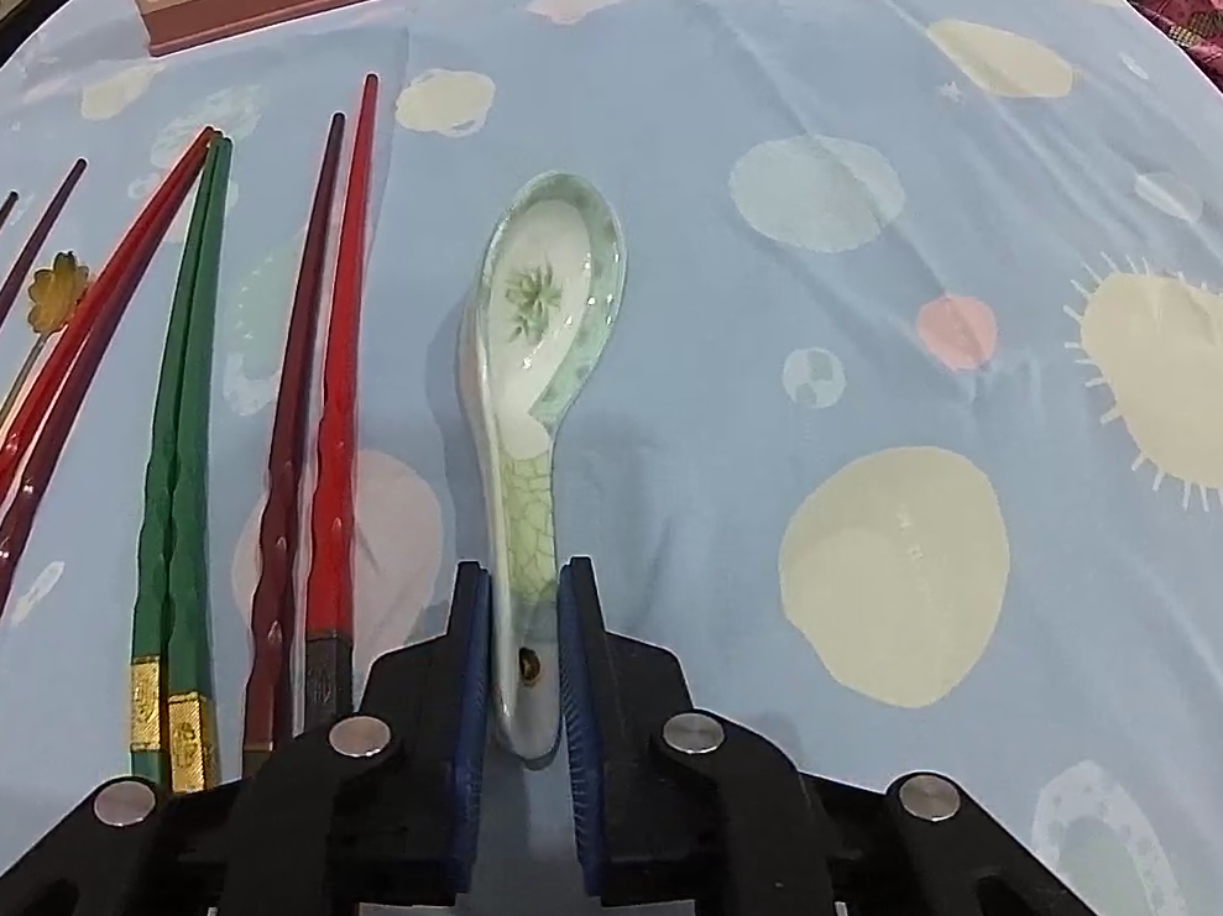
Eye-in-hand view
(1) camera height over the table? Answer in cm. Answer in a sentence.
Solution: The camera is at 12.3 cm.
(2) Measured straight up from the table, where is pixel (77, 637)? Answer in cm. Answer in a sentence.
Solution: It's 0.0 cm up.
